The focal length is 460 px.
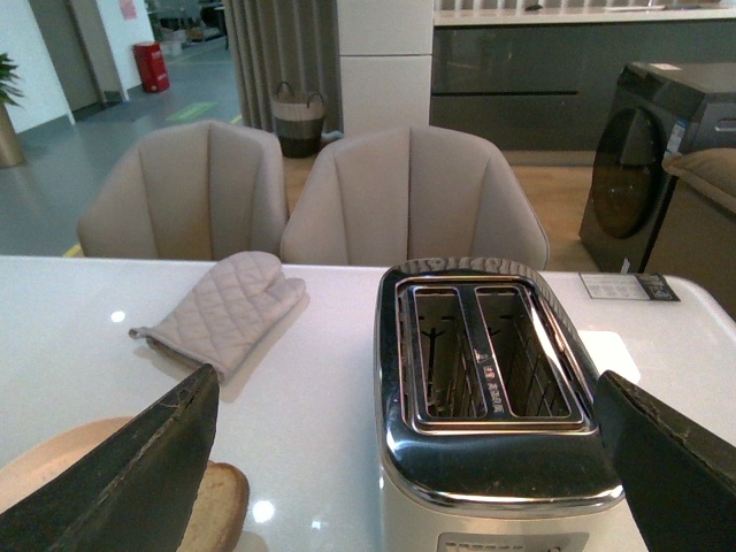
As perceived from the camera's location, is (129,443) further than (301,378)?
No

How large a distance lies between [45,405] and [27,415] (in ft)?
0.065

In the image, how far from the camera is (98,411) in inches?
20.93

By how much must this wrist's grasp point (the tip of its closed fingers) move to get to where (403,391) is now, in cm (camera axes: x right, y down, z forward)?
(1.5, 4.9, 19.8)

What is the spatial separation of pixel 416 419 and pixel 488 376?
6.5cm

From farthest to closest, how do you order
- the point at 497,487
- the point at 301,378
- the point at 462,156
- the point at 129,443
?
1. the point at 462,156
2. the point at 301,378
3. the point at 497,487
4. the point at 129,443

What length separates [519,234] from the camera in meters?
0.840

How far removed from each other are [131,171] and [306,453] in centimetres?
77.8

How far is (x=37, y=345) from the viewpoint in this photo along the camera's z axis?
2.069ft

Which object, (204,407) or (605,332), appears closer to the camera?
(204,407)

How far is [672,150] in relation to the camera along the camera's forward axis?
4.905ft

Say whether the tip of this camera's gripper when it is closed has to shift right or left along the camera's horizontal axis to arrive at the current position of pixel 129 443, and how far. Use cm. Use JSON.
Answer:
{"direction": "left", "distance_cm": 4.6}

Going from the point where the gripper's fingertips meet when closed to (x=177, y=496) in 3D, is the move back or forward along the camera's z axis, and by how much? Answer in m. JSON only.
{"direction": "back", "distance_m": 0.018}

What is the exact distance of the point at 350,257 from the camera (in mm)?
933

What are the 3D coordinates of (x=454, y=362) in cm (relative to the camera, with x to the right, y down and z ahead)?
(7.9, 7.5, 42.0)

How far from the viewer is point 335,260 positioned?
2.977ft

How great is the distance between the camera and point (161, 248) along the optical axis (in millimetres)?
1038

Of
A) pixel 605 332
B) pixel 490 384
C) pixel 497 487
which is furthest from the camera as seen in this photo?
pixel 605 332

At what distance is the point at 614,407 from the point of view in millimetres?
92

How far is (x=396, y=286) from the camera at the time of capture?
1.327 feet

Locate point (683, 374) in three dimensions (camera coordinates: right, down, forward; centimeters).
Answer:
(39.8, 11.8, 57.2)

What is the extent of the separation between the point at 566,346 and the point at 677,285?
523 millimetres

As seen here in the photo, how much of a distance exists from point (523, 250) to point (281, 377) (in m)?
0.504

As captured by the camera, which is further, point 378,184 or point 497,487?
point 378,184

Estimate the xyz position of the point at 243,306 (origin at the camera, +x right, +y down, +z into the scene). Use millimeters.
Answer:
(-178, 36, 652)

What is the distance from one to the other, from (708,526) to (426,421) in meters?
0.214

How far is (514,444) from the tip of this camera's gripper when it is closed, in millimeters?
193
